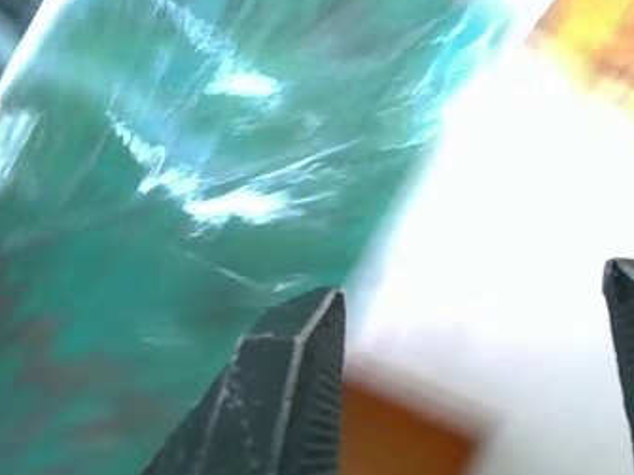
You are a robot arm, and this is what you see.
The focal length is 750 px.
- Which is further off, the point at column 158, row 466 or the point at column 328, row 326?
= point at column 328, row 326
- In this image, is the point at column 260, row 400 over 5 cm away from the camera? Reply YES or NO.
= YES
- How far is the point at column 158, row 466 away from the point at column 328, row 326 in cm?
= 3.1
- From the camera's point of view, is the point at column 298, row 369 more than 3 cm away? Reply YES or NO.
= YES
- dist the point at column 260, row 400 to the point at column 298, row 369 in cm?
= 0.6
